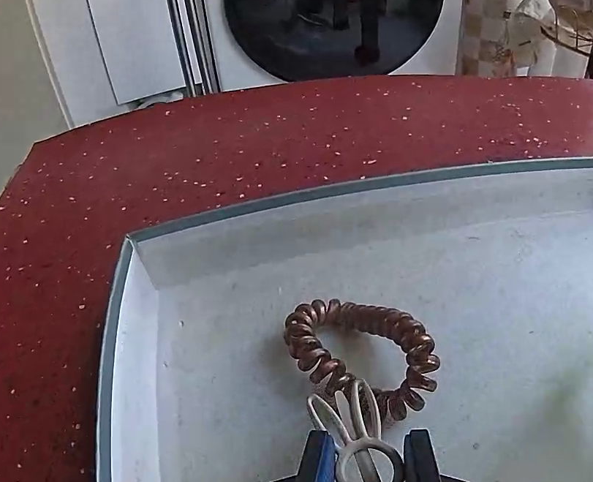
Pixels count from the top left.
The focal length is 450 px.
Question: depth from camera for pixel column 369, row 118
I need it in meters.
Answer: 0.308 m

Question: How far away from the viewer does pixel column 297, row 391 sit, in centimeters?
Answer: 15.9 cm

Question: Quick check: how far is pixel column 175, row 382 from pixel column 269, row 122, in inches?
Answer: 8.1 in

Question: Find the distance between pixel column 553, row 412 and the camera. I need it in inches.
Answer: 5.3 in

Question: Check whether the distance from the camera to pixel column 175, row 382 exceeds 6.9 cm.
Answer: Yes

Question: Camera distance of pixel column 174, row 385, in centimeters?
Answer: 16.9 cm

